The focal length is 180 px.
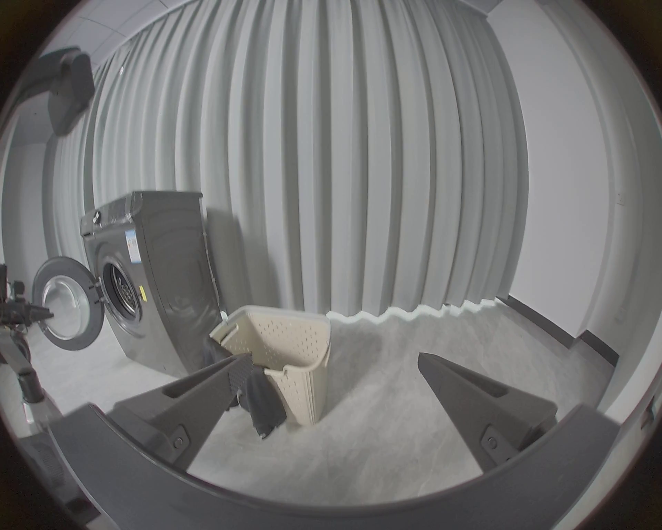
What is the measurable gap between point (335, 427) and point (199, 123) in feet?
5.635

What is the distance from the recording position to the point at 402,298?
3.835 feet

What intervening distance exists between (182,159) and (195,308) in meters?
0.878

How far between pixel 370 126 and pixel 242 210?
0.863m

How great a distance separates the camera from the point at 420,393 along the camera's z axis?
616 millimetres

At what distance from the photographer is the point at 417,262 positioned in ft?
3.504

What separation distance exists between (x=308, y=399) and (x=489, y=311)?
60.28 inches

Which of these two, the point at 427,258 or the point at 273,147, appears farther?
the point at 427,258

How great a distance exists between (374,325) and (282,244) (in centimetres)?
76.7

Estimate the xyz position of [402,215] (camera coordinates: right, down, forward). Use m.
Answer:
(0.431, -0.293, 1.027)

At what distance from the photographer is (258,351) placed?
2.338 feet

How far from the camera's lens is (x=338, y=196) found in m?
0.971

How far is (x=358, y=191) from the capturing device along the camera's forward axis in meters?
0.937

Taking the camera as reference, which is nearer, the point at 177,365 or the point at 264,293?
the point at 177,365

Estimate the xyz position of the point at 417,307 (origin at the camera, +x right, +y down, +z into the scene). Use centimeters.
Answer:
(63.3, 32.1, 122.2)

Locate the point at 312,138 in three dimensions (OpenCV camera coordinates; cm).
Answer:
(-9.5, -65.3, 81.8)

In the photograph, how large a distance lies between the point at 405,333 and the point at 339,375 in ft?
1.662

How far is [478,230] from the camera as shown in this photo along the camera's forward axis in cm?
95.7

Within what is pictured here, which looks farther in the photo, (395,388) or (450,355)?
(450,355)

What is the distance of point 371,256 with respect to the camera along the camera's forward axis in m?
1.082

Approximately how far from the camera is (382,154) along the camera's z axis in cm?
87.6
